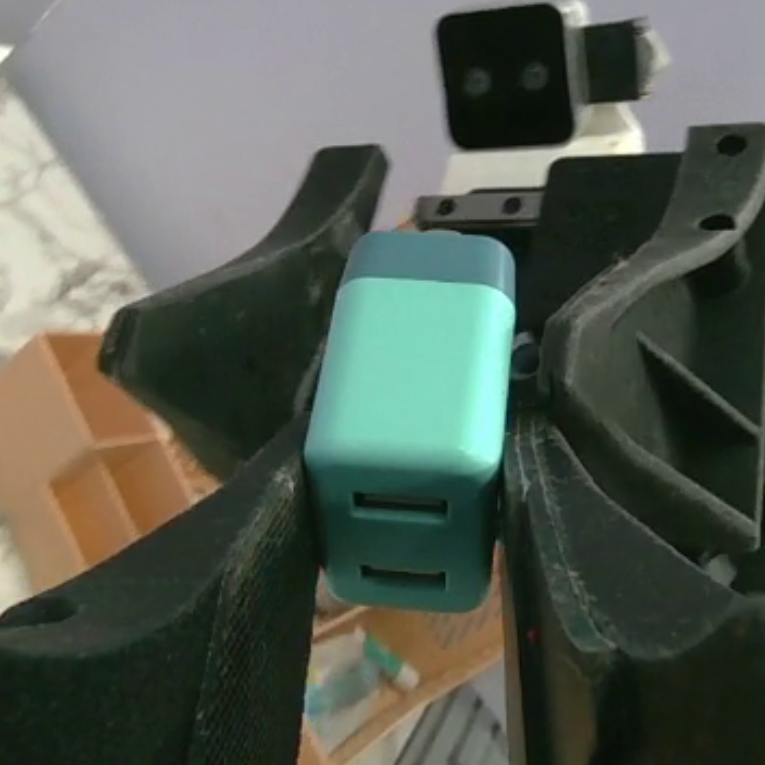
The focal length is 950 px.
1. Measure longest side of the teal charger plug. In m, please. Digits only.
0.055
2. Tell me if the teal charger plug would slide into a 0.06 metres opening without touching the sides. Answer yes or no.
Yes
